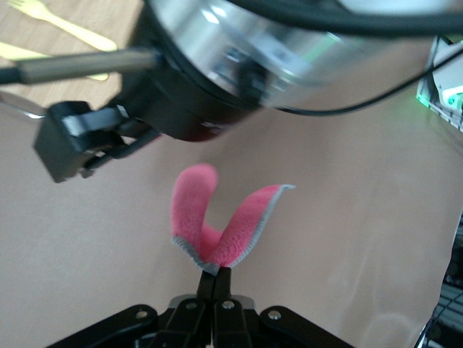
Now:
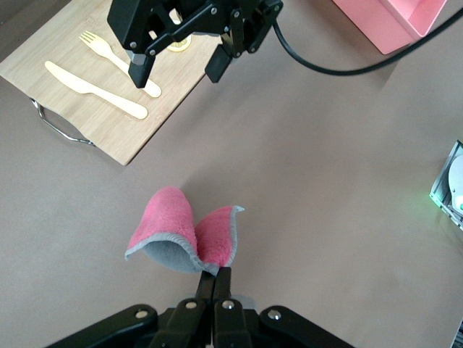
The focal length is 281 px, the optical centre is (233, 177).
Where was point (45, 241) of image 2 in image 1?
[45, 224]
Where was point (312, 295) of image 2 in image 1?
[318, 218]
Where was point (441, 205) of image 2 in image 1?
[429, 105]
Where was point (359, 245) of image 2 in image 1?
[355, 161]
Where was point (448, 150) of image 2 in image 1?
[427, 46]
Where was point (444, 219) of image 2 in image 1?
[434, 118]
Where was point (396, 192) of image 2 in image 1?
[383, 101]
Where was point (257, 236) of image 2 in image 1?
[253, 174]
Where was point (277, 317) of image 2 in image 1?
on the gripper
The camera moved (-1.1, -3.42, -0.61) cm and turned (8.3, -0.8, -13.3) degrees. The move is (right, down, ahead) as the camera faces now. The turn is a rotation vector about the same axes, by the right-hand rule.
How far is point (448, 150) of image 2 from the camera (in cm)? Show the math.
Match in image 1: (427, 46)
Lens distortion: small
Without the rotation = (427, 46) rotated by (-8.3, 0.8, 13.3) degrees = (444, 137)
Shift in y = 137 - 150 = -13 px
Pixels from centre = 137 - 177 = -40 px
Depth = (focal length × move down - pixels from centre × move ahead) / shift = (281 × (-3.42) - (-40) × (-0.61)) / (-13) = (-961.02 - 24.4) / (-13) = -985.42 / (-13) = 75.8 cm
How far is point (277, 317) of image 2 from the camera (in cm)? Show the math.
Match in image 1: it moves with the camera, so can't triangulate
Estimated depth ≈ 10.7 cm
